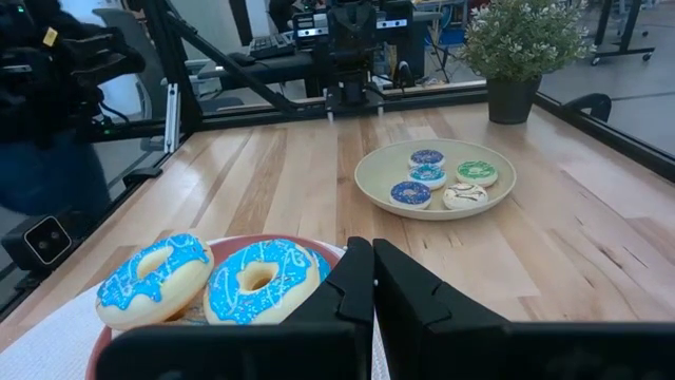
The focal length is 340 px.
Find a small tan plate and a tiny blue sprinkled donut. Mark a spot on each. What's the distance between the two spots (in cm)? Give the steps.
Small tan plate: at (381, 172), depth ≈ 48.3 cm
Tiny blue sprinkled donut: at (411, 193), depth ≈ 41.0 cm
Difference in the image plane ≈ 4.0 cm
Depth difference = 48.3 - 41.0 = 7.3 cm
Straight-line distance = √(difference in the image plane² + depth difference²) = √(4.0² + 7.3²) = 8.3 cm
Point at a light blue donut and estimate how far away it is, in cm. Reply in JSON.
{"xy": [122, 286], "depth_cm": 23.0}
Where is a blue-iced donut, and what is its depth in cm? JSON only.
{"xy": [158, 280], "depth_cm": 22.8}
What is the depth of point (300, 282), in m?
0.233
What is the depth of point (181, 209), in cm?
47.3
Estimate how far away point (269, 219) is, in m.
0.431
